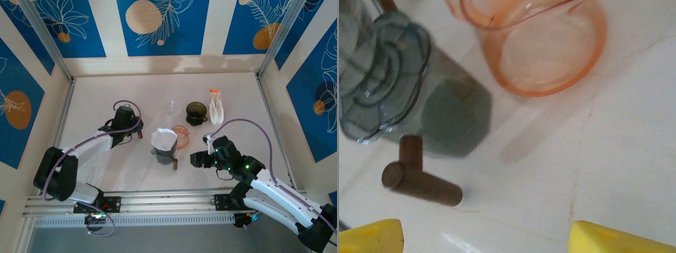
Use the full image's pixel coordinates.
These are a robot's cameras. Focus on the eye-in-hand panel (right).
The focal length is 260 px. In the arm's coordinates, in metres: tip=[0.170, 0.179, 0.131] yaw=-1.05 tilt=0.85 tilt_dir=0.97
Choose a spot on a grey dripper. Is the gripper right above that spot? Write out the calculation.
Grey dripper: pixel (381, 80)
Spot straight below the gripper: (553, 222)
Error right in the image ≈ -0.084 m
Error up in the image ≈ 0.089 m
Image right, in the arm's axes = (cos(yaw), sin(yaw)) = (cos(-1.05), sin(-1.05)) = (0.498, -0.867)
Image up, in the arm's axes = (-sin(yaw), cos(yaw)) = (0.867, 0.498)
Move = error right * image right + error up * image up = -0.084 * (0.498, -0.867) + 0.089 * (0.867, 0.498) = (0.035, 0.117) m
New position = tip + move = (0.170, 0.179) + (0.035, 0.117) = (0.205, 0.296) m
Length of the move = sqrt(0.035^2 + 0.117^2) = 0.122 m
Lined up (within 0.02 m)? 0.122 >= 0.02, so no
